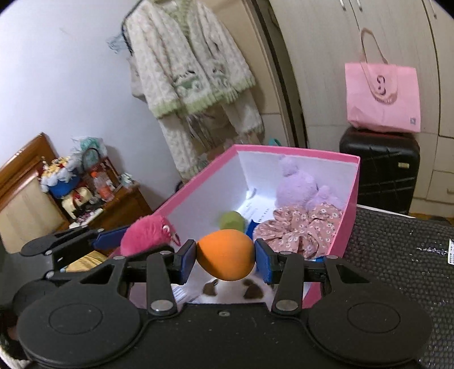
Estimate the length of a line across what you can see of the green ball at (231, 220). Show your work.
Physical span ≈ 4.2 cm
Opposite edges: (219, 218), (246, 223)
Span in pixels = √((246 - 219)² + (223 - 218)²) = 27 px
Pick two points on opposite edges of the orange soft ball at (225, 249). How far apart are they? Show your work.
Physical span ≈ 3.5 cm
Opposite edges: (225, 229), (225, 280)
Span in pixels = 280 - 229 = 51 px
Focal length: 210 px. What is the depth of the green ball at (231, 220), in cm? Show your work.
Depth = focal length · physical span / span in pixels = 210 · 4.2 / 27 = 32.7 cm
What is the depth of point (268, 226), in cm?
26.2
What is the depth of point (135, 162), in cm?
138.5
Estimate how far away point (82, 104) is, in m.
1.02
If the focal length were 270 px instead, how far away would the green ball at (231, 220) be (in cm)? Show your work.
Depth = focal length · physical span / span in pixels = 270 · 4.2 / 27 = 42.0 cm
